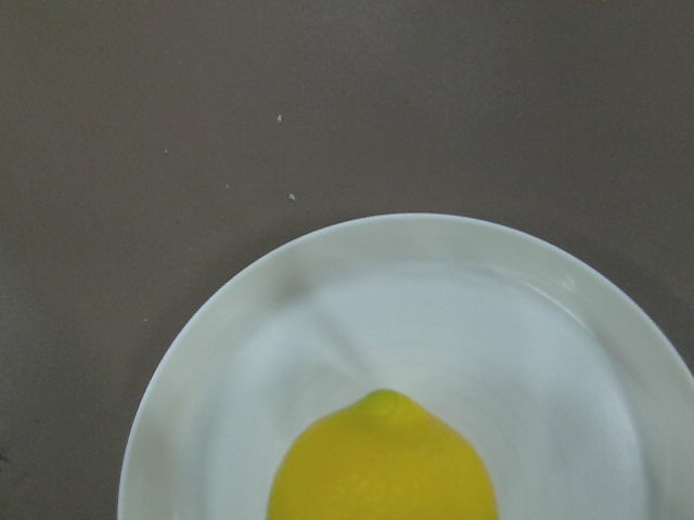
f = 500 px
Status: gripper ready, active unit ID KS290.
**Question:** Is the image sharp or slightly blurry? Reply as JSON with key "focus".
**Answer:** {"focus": "slightly blurry"}

**Question:** Need depth of point (602, 206) from the camera. Measure in cm.
**Answer:** about 17.4 cm

**Question:** What's the spatial distance between point (315, 367) and point (608, 134), in cm?
**Answer:** about 13.0 cm

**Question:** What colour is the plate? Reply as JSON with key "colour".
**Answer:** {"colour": "white"}

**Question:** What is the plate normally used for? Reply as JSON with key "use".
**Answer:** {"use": "holding or serving food"}

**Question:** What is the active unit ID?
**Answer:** It is KS290.

